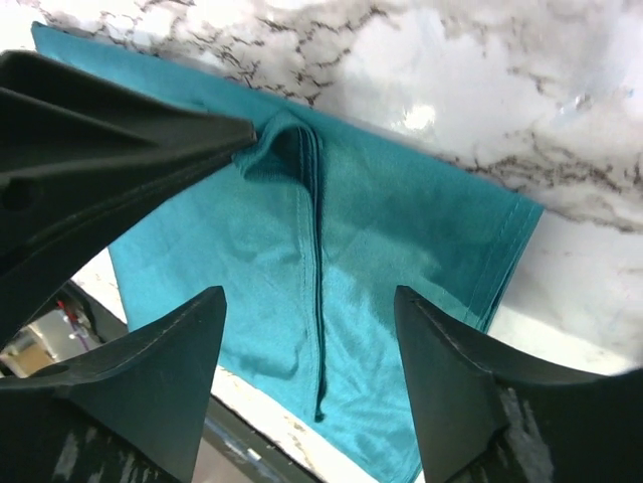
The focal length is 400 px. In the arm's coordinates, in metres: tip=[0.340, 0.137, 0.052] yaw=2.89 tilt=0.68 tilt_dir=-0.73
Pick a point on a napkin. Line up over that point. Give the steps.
Napkin: at (402, 252)
Going straight down, the gripper lands at: (359, 250)
Gap right in the picture: about 0.020 m
Gap up in the picture: about 0.007 m
Picture right, in the arm's axes = (cos(yaw), sin(yaw)) = (cos(2.89), sin(2.89)) = (-0.969, 0.249)
Picture up, in the arm's axes = (-sin(yaw), cos(yaw)) = (-0.249, -0.969)
Move = gap right * picture right + gap up * picture up = 0.020 * (-0.969, 0.249) + 0.007 * (-0.249, -0.969) = (-0.021, -0.002) m
Target = tip + move = (0.340, 0.137) + (-0.021, -0.002) = (0.319, 0.135) m
Distance to move = sqrt((-0.021)^2 + (-0.002)^2) = 0.021 m
Lined up before the move (within 0.02 m)? 0.021 >= 0.02, so no
